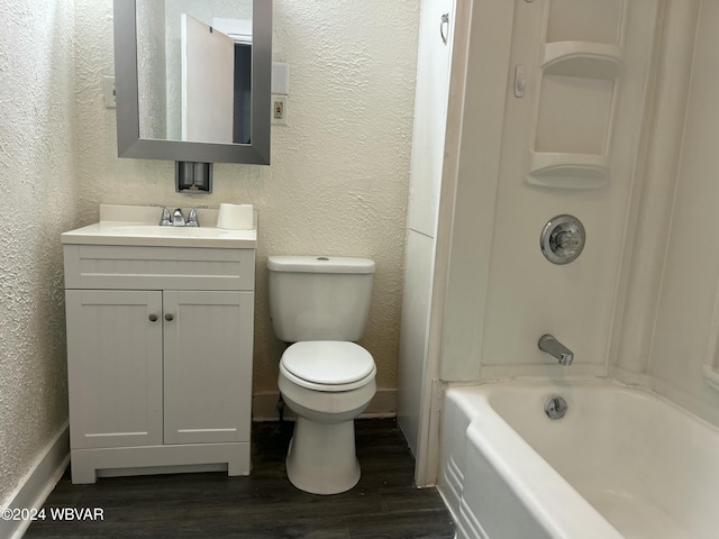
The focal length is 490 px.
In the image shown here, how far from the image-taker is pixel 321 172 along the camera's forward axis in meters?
2.04

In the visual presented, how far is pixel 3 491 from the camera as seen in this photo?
4.42 feet

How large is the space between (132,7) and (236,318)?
46.0 inches

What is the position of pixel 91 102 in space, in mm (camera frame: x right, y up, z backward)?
(-1009, 628, -1859)

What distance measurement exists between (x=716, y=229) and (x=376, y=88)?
129cm

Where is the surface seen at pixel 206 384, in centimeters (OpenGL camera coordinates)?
(-52, -39, -166)

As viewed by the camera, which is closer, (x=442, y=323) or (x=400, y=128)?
(x=442, y=323)

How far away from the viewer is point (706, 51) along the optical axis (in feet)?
4.90

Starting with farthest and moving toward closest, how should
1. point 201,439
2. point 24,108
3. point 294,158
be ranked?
point 294,158
point 201,439
point 24,108

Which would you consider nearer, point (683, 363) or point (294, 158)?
point (683, 363)

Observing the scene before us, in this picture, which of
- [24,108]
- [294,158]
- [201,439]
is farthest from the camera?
[294,158]

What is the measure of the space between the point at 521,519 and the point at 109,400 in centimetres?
130

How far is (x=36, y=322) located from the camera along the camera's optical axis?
156 centimetres

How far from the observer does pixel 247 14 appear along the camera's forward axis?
1.82 metres

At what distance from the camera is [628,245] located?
5.56 ft

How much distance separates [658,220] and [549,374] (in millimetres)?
628

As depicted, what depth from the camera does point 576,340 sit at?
1.74 meters

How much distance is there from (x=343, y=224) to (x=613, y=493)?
137cm

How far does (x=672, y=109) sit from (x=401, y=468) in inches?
60.5

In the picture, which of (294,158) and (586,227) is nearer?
(586,227)

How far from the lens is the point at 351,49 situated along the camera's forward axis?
1.99 meters

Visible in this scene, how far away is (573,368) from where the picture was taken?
1.75 meters

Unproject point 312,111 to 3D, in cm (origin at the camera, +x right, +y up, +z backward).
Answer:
(-19, 64, -200)
